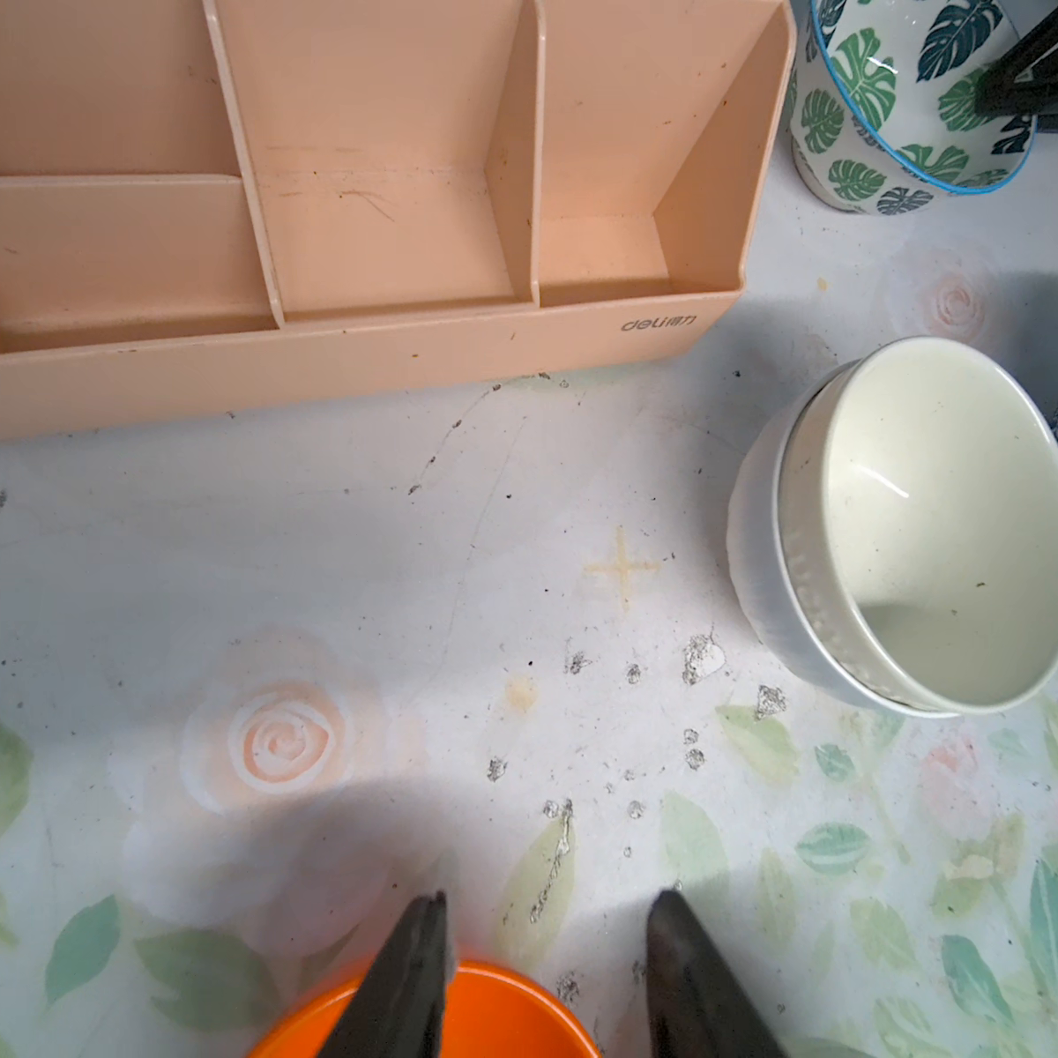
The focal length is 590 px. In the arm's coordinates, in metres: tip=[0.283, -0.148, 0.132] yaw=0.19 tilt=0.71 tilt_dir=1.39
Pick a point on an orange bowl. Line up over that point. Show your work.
Orange bowl: at (515, 1017)
Where the gripper would land: (449, 775)
Gap right in the image ≈ 0.012 m
Gap up in the image ≈ -0.050 m
Image right, in the arm's axes = (cos(yaw), sin(yaw)) = (cos(0.19), sin(0.19)) = (0.982, 0.189)
Image up, in the arm's axes = (-sin(yaw), cos(yaw)) = (-0.189, 0.982)
Move = gap right · image right + gap up · image up = 0.012 · (0.982, 0.189) + (-0.050) · (-0.189, 0.982) = (0.021, -0.047) m
Goal = tip + move = (0.283, -0.148) + (0.021, -0.047) = (0.304, -0.195) m
Length of the move = √(0.021² + (-0.047)²) = 0.051 m
Lined up before moving (within 0.02 m)? 0.051 ≥ 0.02, so no
